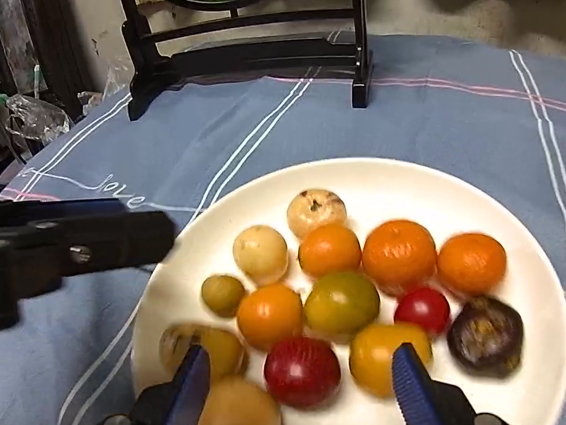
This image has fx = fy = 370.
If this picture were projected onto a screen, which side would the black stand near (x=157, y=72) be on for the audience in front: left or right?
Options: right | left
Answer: left
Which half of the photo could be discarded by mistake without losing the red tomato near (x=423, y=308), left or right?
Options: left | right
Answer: left
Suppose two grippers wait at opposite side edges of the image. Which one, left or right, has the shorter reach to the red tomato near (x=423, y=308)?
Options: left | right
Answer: right
